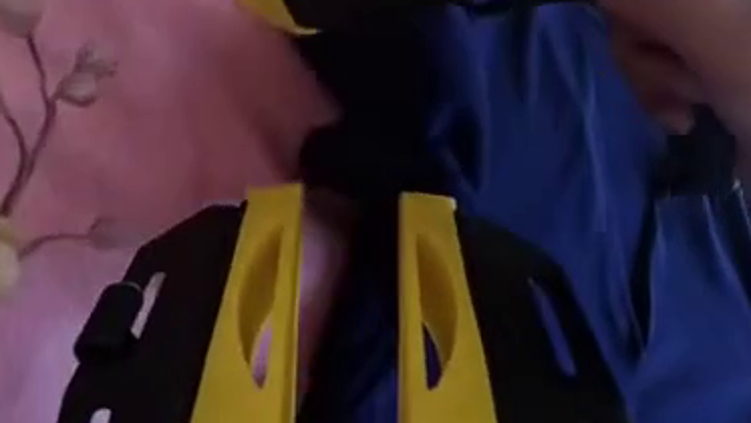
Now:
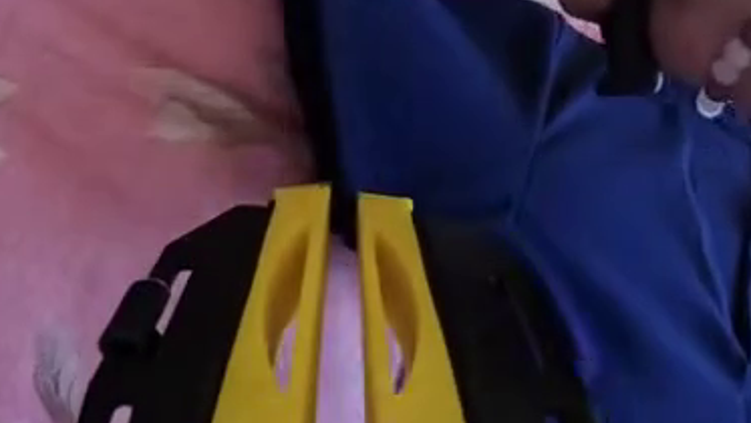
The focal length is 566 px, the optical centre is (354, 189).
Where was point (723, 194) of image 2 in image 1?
[631, 150]
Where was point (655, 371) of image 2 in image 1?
hidden
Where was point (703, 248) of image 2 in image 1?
[601, 217]
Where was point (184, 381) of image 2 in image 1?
on the gripper
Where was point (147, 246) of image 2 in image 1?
out of view
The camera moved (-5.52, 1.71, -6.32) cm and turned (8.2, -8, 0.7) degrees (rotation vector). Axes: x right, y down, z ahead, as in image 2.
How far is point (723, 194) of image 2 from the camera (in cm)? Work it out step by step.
Same point in image 1: (631, 150)
Lens distortion: too large to triangulate
Estimated depth ≈ 40.7 cm
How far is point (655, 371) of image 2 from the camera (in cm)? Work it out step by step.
Same point in image 1: hidden, so can't triangulate
Estimated depth ≈ 28.3 cm
